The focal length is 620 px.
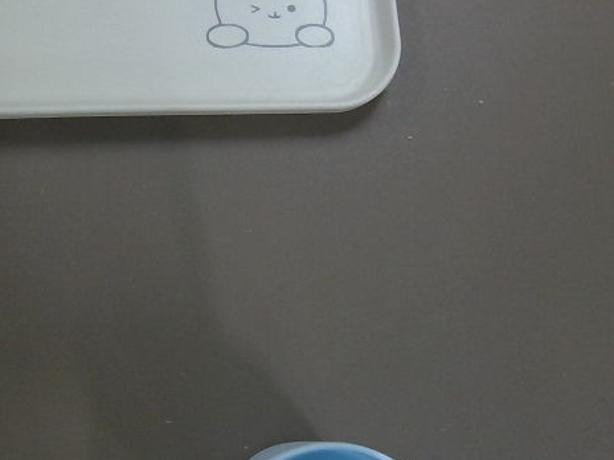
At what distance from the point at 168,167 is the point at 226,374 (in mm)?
93

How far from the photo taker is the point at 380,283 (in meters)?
0.275

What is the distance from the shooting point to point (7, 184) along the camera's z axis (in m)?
0.257

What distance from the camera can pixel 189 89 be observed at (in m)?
0.276

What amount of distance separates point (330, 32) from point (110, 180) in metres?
0.123

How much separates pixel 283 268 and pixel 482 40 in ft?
0.504

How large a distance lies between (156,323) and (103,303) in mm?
23

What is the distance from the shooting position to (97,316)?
0.831ft

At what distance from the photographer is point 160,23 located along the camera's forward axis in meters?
0.280

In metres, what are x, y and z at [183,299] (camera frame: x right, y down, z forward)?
(-0.052, 0.029, 0.260)

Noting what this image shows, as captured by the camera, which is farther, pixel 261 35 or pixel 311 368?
pixel 261 35

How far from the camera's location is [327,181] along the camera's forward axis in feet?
0.918

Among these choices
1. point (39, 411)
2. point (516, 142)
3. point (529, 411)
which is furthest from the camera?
point (516, 142)

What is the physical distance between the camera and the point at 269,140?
0.916ft

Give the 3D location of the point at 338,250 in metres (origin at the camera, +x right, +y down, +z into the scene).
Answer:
(0.014, 0.009, 0.274)

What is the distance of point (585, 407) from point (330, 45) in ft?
0.672

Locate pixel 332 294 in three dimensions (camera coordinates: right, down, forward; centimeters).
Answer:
(1.1, 2.8, 27.0)

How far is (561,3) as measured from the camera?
1.047 ft

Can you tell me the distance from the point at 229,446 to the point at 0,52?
193 mm

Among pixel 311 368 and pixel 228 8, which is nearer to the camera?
pixel 311 368

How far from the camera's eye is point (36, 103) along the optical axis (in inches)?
10.38

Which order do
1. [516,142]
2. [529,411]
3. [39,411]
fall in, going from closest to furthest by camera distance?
[39,411] → [529,411] → [516,142]

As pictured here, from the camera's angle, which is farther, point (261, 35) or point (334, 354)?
point (261, 35)
